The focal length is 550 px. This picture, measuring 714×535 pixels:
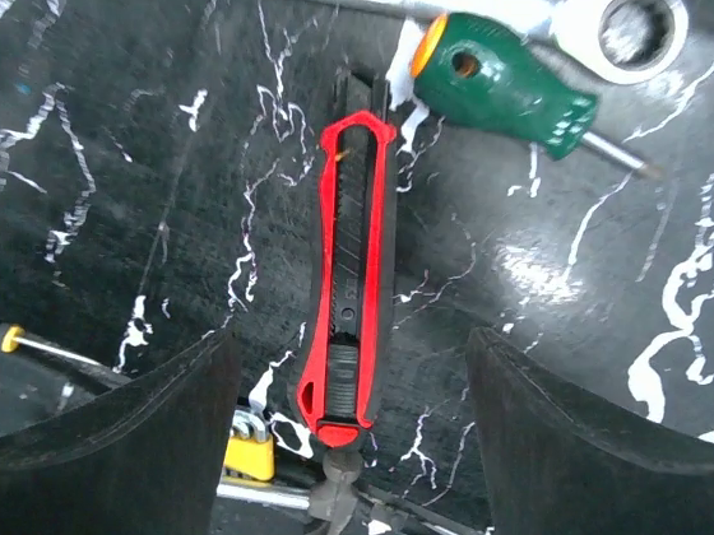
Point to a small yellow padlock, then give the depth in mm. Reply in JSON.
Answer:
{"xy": [249, 447], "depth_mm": 260}

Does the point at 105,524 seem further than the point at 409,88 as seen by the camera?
No

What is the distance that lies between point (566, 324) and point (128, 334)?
7.64 inches

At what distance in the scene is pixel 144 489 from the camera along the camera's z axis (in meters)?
0.083

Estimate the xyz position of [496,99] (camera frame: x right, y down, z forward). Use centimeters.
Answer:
(4.3, -5.2, 17.1)

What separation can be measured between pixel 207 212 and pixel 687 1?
7.51 inches

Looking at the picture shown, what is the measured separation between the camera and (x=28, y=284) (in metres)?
0.252

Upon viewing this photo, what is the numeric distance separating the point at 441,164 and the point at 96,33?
141mm

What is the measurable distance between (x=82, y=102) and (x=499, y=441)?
0.201 m

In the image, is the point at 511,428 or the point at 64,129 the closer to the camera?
the point at 511,428

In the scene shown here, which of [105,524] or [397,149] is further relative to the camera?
[397,149]

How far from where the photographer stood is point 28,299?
10.02 inches

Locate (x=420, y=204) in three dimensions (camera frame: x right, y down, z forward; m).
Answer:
(0.025, -0.025, 0.217)

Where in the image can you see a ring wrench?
(608, 15)

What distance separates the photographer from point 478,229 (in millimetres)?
218

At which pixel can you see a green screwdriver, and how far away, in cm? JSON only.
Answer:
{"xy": [508, 85], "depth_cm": 16.9}

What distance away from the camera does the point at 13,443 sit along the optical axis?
0.074m

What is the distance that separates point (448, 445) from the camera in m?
0.254

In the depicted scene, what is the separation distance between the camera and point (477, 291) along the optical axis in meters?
0.227

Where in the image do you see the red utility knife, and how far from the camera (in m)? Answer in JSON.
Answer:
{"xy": [351, 283], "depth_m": 0.219}

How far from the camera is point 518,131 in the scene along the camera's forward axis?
18.0cm
